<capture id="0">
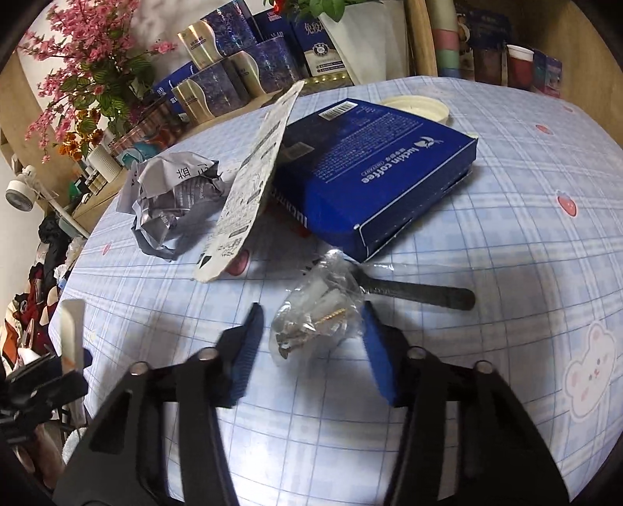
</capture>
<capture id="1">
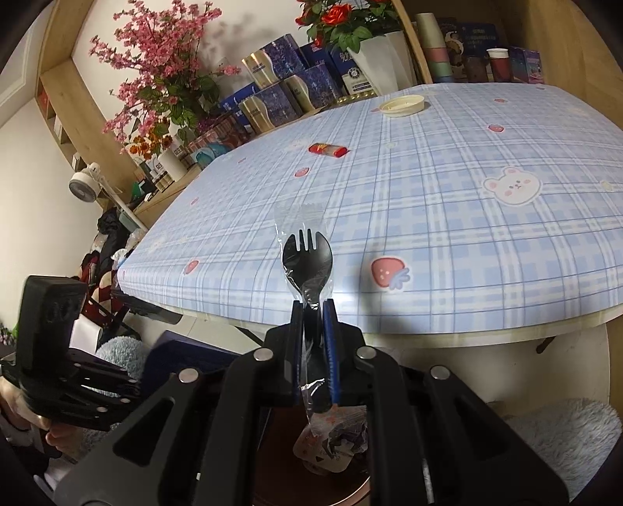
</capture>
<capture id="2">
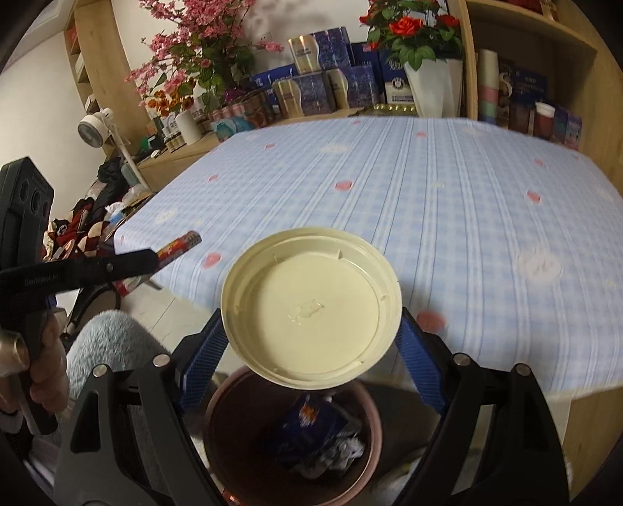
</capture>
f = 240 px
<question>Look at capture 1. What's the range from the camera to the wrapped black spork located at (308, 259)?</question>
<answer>The camera is 13.9 cm from the wrapped black spork located at (308, 259).</answer>
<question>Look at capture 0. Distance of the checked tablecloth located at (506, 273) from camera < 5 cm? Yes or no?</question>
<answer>No.</answer>
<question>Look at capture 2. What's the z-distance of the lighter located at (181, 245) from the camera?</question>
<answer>Depth: 16.8 cm.</answer>
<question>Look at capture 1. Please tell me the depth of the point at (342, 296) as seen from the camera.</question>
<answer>The depth is 17.2 cm.</answer>
